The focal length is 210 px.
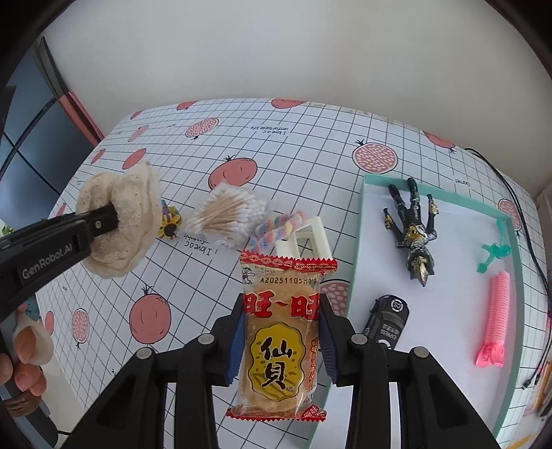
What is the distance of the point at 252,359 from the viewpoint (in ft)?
0.315

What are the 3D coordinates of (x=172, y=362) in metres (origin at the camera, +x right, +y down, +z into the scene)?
(-0.044, 0.048, 0.069)

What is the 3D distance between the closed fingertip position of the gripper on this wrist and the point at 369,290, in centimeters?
10.0

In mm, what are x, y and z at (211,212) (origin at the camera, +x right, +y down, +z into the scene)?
(-75, -34, 222)

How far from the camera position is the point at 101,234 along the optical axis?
108mm

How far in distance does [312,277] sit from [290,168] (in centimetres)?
19.5

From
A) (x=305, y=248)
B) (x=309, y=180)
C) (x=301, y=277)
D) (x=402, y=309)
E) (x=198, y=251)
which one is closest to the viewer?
(x=301, y=277)

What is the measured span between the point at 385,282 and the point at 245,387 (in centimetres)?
15.5

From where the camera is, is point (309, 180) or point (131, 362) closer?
point (131, 362)

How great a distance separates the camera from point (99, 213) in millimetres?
102

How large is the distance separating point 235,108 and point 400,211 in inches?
14.94

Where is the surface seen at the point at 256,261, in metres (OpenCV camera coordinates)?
(-0.013, 0.010, 0.118)

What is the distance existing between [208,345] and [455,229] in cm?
27.3

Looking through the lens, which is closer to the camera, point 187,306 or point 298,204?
point 187,306

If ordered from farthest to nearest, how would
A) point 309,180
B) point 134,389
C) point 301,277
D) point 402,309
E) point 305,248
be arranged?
point 309,180 > point 305,248 > point 402,309 > point 301,277 > point 134,389

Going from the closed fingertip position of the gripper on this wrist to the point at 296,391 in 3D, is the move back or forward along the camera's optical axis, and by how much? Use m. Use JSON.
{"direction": "back", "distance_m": 0.039}

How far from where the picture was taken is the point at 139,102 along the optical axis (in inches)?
23.06

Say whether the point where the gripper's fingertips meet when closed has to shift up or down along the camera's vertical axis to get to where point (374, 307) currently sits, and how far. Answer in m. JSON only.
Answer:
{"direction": "down", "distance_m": 0.019}

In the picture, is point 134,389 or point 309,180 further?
point 309,180

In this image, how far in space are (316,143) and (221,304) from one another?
249mm

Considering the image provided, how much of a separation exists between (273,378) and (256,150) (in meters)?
0.293

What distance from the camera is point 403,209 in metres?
0.187

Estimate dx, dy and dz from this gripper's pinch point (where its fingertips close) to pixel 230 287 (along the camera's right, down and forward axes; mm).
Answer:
(-52, 8, 80)

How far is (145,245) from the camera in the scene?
0.399ft

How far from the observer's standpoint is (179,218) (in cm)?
23.2

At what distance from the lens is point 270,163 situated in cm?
27.7

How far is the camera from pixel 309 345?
0.326 ft
